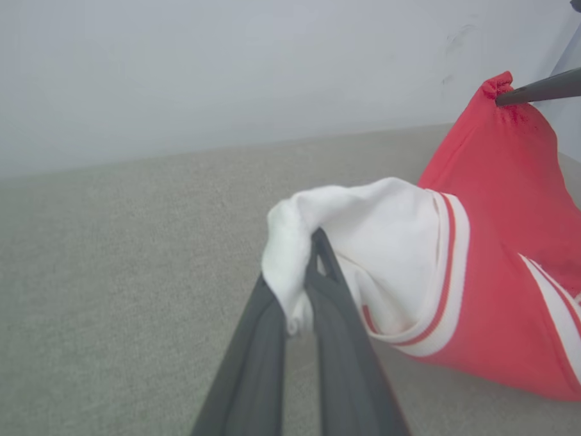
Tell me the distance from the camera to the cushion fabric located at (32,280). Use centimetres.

Roughly 22.4cm.

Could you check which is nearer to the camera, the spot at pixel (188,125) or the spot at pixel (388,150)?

The spot at pixel (388,150).

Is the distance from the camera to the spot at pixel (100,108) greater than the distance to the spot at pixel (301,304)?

yes

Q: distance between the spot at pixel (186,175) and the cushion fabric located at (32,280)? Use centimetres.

~16.4cm

